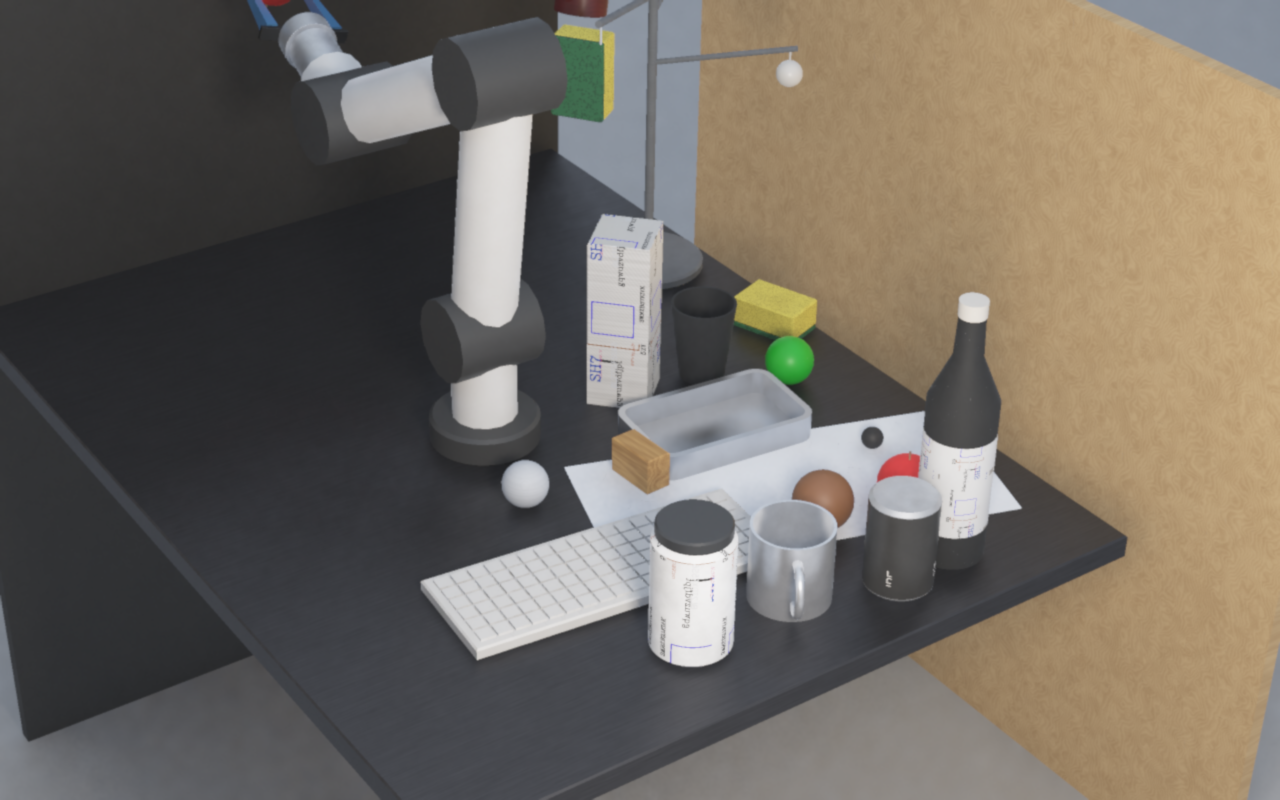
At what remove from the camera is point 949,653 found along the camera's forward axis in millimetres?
3269

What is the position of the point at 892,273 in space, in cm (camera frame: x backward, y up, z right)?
(-311.6, 17.1, 34.1)

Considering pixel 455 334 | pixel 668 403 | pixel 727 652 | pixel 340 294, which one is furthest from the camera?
pixel 340 294

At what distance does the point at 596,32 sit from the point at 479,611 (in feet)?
2.36

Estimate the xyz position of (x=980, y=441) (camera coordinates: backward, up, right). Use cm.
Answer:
(-232.2, -4.2, 34.3)

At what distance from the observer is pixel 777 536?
2368 millimetres

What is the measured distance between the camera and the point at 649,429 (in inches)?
102.91

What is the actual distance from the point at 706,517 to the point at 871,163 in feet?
3.27

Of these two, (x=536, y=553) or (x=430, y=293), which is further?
(x=430, y=293)

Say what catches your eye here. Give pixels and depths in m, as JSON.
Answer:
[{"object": "sponge", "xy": [587, 73], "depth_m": 2.630}, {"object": "ball", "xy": [872, 437], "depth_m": 2.576}]

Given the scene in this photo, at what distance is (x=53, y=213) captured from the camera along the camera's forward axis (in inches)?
110.96

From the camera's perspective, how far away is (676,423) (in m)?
2.63

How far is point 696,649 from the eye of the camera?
7.350ft

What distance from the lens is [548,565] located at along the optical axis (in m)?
2.37

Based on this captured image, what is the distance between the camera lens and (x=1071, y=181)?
9.082ft

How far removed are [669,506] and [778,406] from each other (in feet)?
1.50

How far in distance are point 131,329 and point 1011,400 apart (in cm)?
111.6

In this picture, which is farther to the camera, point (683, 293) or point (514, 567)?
point (683, 293)
